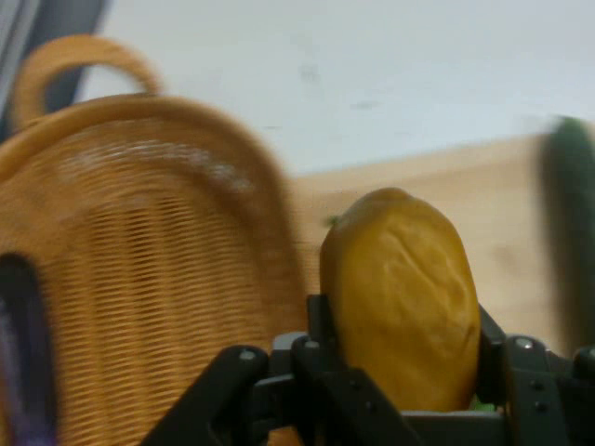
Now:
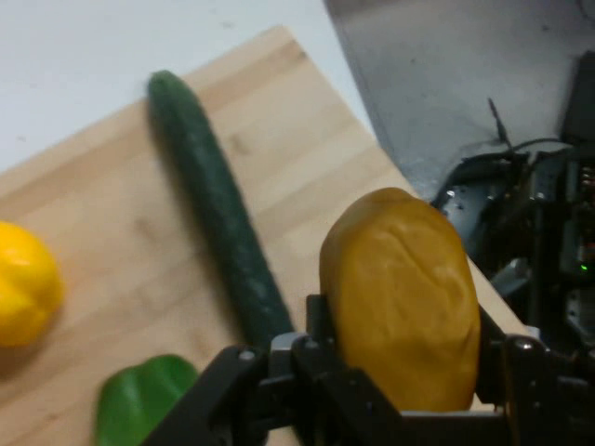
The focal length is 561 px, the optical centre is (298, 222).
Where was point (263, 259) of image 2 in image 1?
out of view
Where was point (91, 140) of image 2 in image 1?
[482, 159]
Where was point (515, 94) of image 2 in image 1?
out of view
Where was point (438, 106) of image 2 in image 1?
out of view
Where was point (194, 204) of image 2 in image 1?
[576, 254]
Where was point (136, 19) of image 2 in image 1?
[545, 59]
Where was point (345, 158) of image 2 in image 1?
out of view
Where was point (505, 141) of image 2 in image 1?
out of view
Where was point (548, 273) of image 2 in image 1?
out of view
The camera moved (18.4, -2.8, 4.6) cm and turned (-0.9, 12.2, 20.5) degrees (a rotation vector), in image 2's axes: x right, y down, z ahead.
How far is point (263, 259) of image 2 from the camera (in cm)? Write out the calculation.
In image 1: out of view, so can't triangulate
Estimated depth ≈ 39.5 cm
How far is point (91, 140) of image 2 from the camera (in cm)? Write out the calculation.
In image 1: (482, 159)
Lens distortion: small
Corrected for the turn = (482, 159) rotated by (0.9, -12.2, -20.5) degrees = (326, 115)
Shift in x = 326 − 91 = 235 px
Pixels from centre = 326 − 298 = 28 px
Depth = (focal length × move right − pixels from centre × move ahead) ÷ shift = (561 × 18.4 − 28 × 4.6) ÷ 235 = (10322.4 − 128.8) ÷ 235 = 10193.6 ÷ 235 = 43.4 cm
